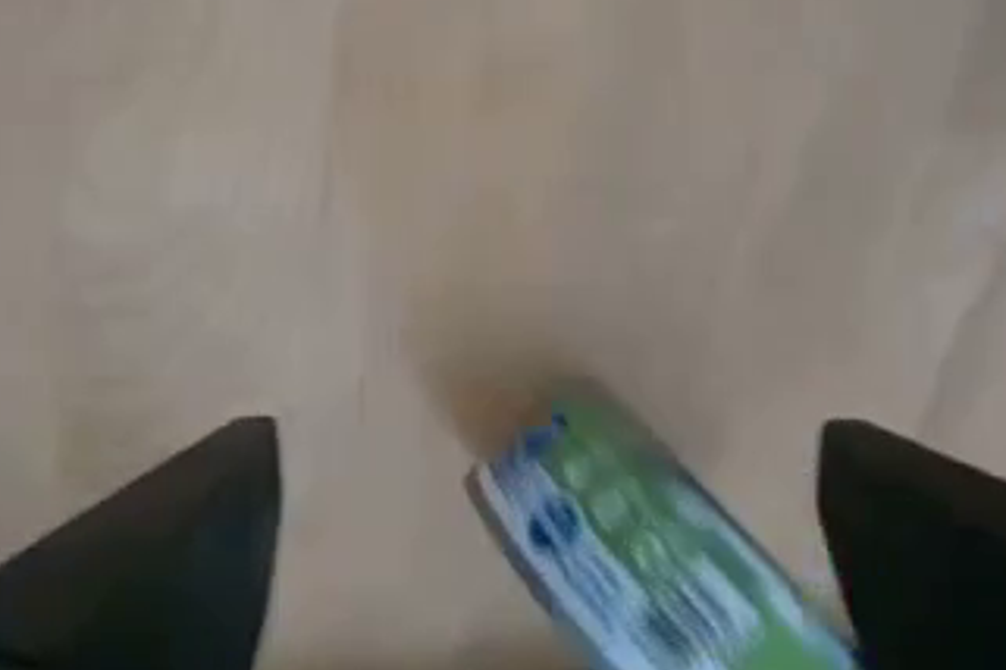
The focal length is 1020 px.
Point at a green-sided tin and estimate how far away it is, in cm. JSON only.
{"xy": [672, 596], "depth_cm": 17.1}
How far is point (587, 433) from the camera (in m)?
0.191
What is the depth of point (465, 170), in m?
0.204
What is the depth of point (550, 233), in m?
0.215
